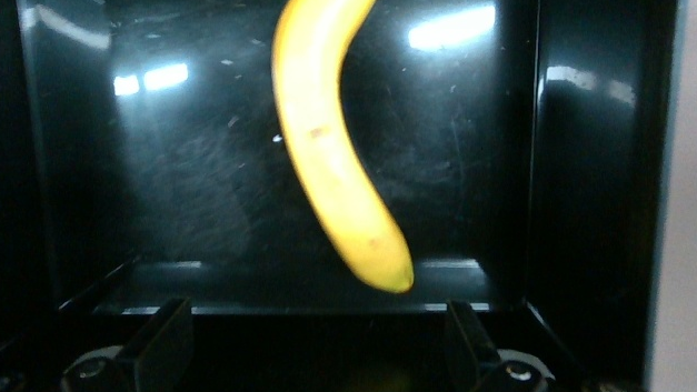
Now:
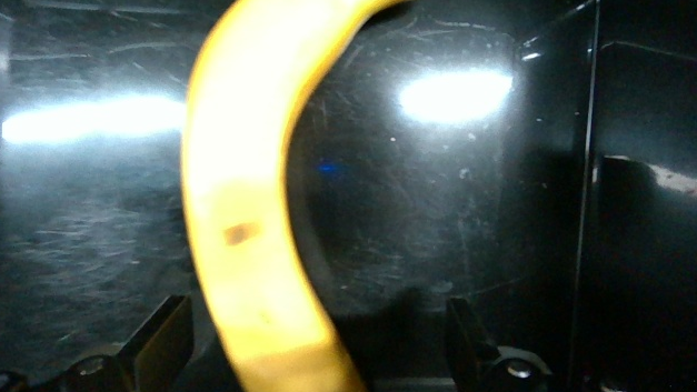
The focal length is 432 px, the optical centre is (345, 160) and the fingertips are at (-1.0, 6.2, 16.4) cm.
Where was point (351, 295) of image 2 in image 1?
[384, 175]
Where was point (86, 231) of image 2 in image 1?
[207, 148]
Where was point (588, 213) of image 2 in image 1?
[538, 109]
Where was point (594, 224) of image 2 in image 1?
[541, 116]
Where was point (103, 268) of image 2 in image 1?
[221, 171]
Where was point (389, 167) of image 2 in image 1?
[403, 88]
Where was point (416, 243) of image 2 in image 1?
[424, 138]
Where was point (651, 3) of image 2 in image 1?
out of view
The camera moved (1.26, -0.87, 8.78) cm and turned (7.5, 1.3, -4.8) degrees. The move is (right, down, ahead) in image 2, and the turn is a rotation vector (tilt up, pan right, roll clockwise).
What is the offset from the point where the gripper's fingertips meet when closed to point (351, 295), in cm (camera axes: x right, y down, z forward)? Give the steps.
Match in image 1: (384, 175)
Lens distortion: small
With the camera's turn undone = (384, 175) rotated by (-7.5, -1.3, 4.8) degrees = (371, 235)
Parallax in y = 235 − 295 = -60 px
Pixels from centre = 235 − 160 = 75 px
Depth = (focal length × move down − pixels from centre × move ahead) / parallax = (432 × (-0.87) − 75 × 8.78) / (-60) = (-375.84 − 658.5) / (-60) = -1034.34 / (-60) = 17.2 cm
Right of the camera = (x − centre x) × depth / focal length = (351 − 345) × 17.2 / 432 = 0.2 cm
Down from the camera = (y − centre y) × depth / focal length = (295 − 160) × 17.2 / 432 = 5.4 cm
From the fingertips = (right, down, depth) − fingertips = (0.2, 5.4, 17.2) − (-1.0, 6.2, 16.4) = (1.2, -0.8, 0.8) cm
Between the fingers? maybe
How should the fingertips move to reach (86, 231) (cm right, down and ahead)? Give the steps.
Match in image 1: (207, 148)
Lens distortion: small
With the camera's turn undone = (207, 148) rotated by (-7.5, -1.3, 4.8) degrees = (195, 193)
Parallax in x = 195 − 86 = 109 px
Pixels from centre = 195 − 345 = -150 px
Depth = (focal length × move right − pixels from centre × move ahead) / parallax = (432 × 1.26 − (-150) × 8.78) / 109 = (544.32 − (-1317)) / 109 = 1861.32 / 109 = 17.1 cm
Right of the camera ≈ -10.4 cm
Down from the camera ≈ 2.9 cm
From the fingertips = (right, down, depth) − fingertips = (-10.4, 2.9, 17.1) − (-1.0, 6.2, 16.4) = (-9.4, -3.3, 0.7) cm
Between the fingers? no
